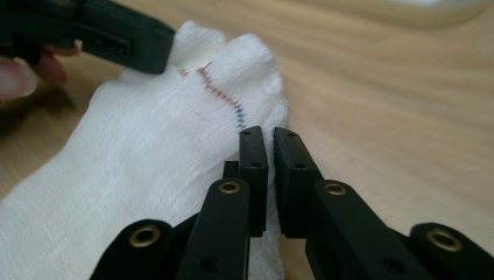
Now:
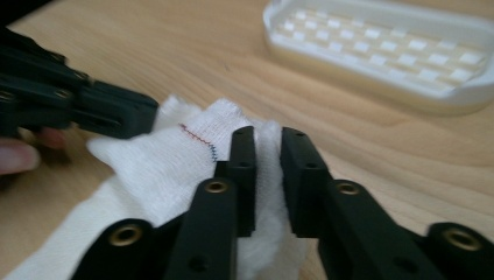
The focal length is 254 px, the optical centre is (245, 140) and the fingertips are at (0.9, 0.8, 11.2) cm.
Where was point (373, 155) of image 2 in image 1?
[358, 68]
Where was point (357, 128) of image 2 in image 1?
[343, 46]
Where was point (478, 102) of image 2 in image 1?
[472, 5]
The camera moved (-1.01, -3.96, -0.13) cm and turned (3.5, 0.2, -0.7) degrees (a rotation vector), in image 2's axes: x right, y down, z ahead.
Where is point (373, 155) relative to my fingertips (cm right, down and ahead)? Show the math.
Match in image 1: (358, 68)
Lens distortion: small
Without the rotation = (358, 68) rotated by (-3.5, -0.2, 0.7) degrees = (356, 86)
Parallax in y = 86 - 155 = -69 px
Pixels from centre = 86 - 140 = -54 px
Depth = (focal length * move down - pixels from centre * move ahead) / parallax = (254 * (-3.96) - (-54) * (-0.13)) / (-69) = (-1005.84 - 7.02) / (-69) = -1012.86 / (-69) = 14.7 cm
Right of the camera = (x - centre x) * depth / focal length = (373 - 245) * 14.7 / 254 = 7.4 cm
Down from the camera = (y - centre y) * depth / focal length = (155 - 140) * 14.7 / 254 = 0.9 cm
From the fingertips = (right, down, depth) - fingertips = (7.4, 0.9, 14.7) - (0.9, 0.8, 11.2) = (6.5, 0.1, 3.5) cm
Would the fingertips close on that exact spot? no
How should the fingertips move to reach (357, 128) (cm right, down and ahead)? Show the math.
Match in image 1: (343, 46)
Lens distortion: small
Without the rotation = (343, 46) rotated by (-3.5, -0.2, 0.7) degrees = (341, 65)
Parallax in y = 65 - 128 = -63 px
Pixels from centre = 65 - 140 = -75 px
Depth = (focal length * move down - pixels from centre * move ahead) / parallax = (254 * (-3.96) - (-75) * (-0.13)) / (-63) = (-1005.84 - 9.75) / (-63) = -1015.59 / (-63) = 16.1 cm
Right of the camera = (x - centre x) * depth / focal length = (357 - 245) * 16.1 / 254 = 7.1 cm
Down from the camera = (y - centre y) * depth / focal length = (128 - 140) * 16.1 / 254 = -0.8 cm
From the fingertips = (right, down, depth) - fingertips = (7.1, -0.8, 16.1) - (0.9, 0.8, 11.2) = (6.2, -1.6, 4.9) cm
Would the fingertips close on that exact spot? no
